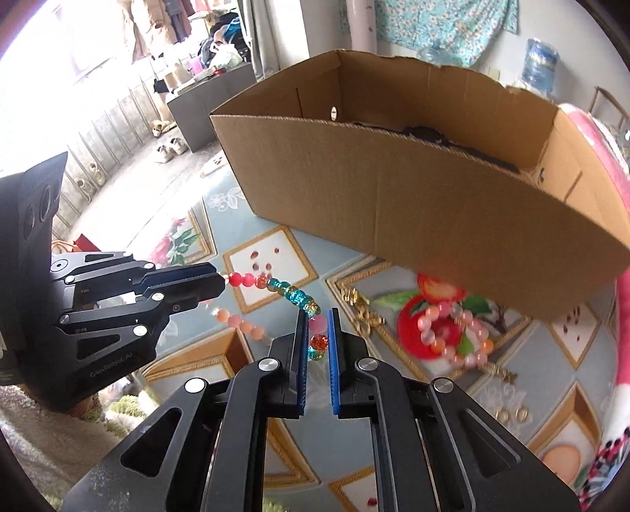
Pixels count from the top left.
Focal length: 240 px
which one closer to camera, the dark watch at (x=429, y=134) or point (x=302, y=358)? point (x=302, y=358)
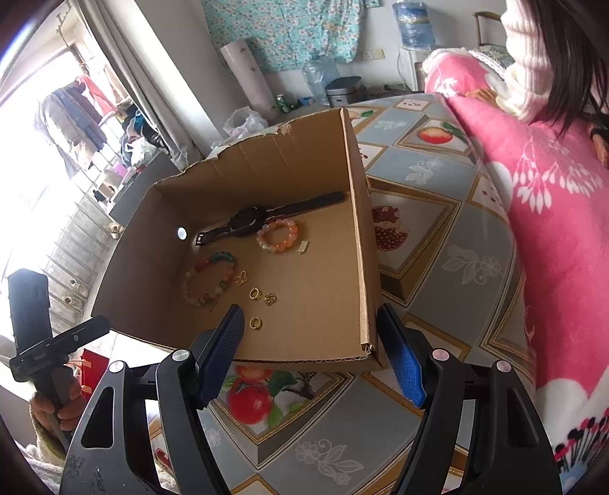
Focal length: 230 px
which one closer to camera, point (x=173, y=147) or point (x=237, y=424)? point (x=237, y=424)
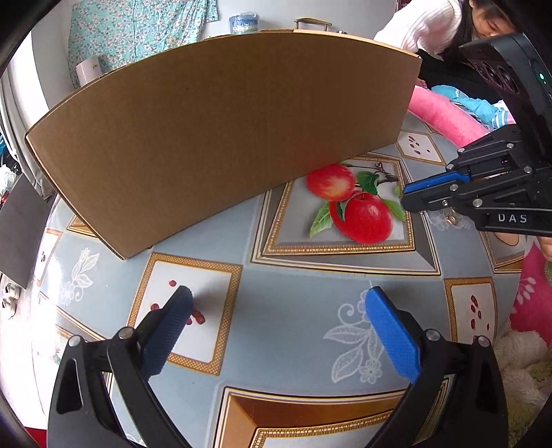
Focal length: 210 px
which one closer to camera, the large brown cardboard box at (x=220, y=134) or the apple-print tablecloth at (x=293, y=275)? large brown cardboard box
